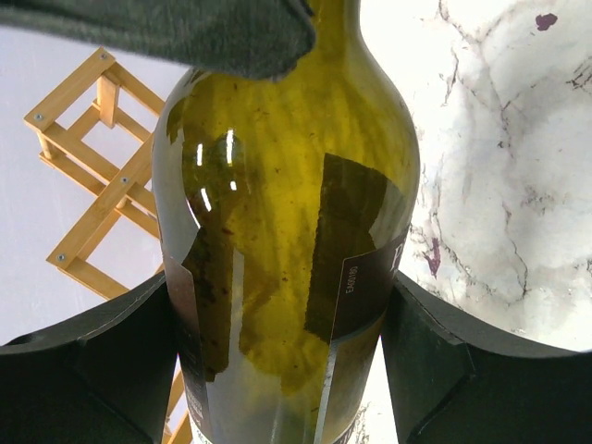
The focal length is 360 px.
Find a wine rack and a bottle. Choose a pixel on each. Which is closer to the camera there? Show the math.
Wine rack: pixel (117, 189), depth ~ 40.3 cm
Bottle: pixel (287, 179), depth ~ 7.4 cm
Depths: 7.4 < 40.3
Closer: bottle
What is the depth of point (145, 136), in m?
0.537
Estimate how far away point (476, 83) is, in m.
0.208
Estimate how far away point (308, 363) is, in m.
0.097
